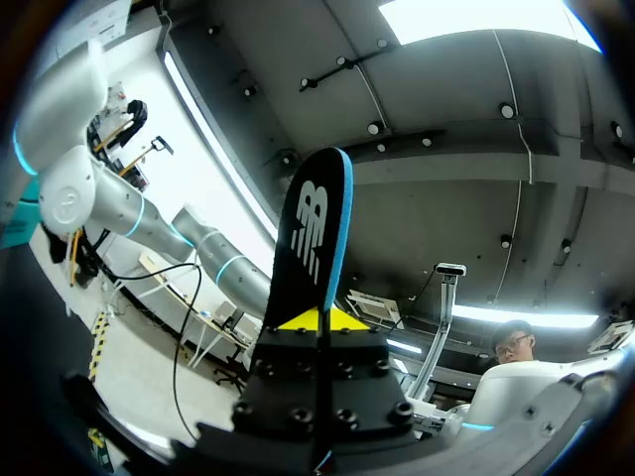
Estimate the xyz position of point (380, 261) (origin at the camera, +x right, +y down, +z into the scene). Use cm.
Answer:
(99.1, 46.3, 342.2)

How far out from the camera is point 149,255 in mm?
2117

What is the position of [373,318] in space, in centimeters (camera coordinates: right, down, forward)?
(106.2, 174.4, 395.8)

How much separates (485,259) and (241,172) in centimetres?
357.5

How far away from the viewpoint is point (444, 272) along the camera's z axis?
0.510 meters

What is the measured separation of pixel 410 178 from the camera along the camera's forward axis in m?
1.950

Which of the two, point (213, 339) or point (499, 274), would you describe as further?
point (213, 339)

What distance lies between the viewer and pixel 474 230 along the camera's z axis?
199.1 cm

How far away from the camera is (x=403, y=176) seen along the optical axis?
198.1 centimetres

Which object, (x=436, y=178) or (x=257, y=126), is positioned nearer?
(x=436, y=178)

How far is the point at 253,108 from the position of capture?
2716mm

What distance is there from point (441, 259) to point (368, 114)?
2112 mm

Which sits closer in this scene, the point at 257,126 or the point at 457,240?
the point at 457,240

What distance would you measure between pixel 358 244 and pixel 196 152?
2.994 metres

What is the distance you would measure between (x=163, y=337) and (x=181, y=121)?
10.342ft

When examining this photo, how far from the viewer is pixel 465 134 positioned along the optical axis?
144.4cm

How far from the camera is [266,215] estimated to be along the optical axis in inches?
123.20

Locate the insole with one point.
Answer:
(313, 249)
